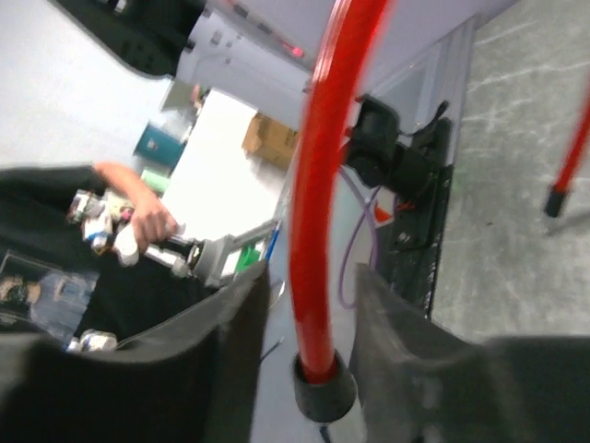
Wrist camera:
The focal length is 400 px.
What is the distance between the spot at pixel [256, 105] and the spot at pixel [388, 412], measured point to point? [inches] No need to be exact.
17
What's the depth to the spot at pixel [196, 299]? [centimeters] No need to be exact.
111
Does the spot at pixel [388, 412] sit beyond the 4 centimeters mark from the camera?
Yes.
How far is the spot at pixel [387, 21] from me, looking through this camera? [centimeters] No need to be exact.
68
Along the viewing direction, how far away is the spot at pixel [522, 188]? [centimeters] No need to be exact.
40
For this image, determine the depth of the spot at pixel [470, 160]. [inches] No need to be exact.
19
